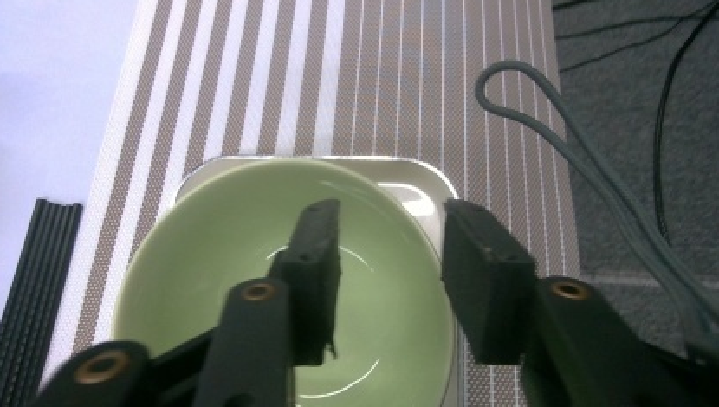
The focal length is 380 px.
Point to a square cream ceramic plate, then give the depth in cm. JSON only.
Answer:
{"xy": [425, 179], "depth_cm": 19.6}

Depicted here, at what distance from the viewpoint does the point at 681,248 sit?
0.787m

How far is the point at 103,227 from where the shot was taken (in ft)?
0.732

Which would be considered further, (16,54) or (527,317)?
(16,54)

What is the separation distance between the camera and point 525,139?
22.3 centimetres

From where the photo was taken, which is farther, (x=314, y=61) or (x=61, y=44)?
(x=61, y=44)

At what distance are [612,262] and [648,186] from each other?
0.645ft

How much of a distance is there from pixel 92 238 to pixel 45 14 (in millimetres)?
182

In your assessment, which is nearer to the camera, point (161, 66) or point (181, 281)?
point (181, 281)

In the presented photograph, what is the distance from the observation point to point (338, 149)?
0.219m

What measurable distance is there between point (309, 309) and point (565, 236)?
0.192m

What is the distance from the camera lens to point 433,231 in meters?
0.198

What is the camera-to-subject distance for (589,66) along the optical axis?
92.8cm

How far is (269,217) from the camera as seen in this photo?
172 mm

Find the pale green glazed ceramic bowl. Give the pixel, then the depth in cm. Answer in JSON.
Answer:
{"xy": [203, 258], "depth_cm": 16.7}

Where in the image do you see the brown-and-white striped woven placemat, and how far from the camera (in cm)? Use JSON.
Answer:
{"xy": [338, 73], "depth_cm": 23.2}

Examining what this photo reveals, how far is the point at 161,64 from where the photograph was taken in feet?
0.819

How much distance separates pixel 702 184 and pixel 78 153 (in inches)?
43.02

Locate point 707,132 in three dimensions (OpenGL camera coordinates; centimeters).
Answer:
(78.6, 16.1, -84.7)

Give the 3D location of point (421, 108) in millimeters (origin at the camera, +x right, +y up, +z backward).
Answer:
(36, 55, -219)
